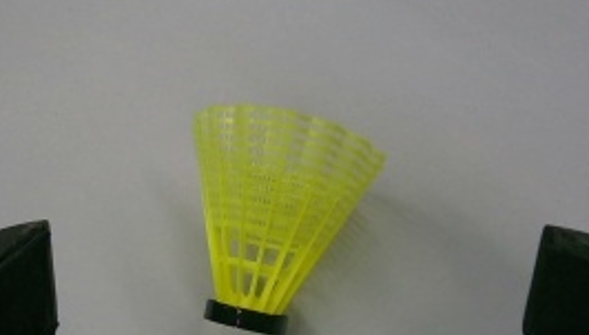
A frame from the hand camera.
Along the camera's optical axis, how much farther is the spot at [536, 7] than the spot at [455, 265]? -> 2.6 inches
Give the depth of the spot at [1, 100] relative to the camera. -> 8.7 inches
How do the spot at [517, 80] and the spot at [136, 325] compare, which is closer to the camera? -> The spot at [136, 325]
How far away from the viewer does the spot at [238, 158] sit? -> 5.6 inches
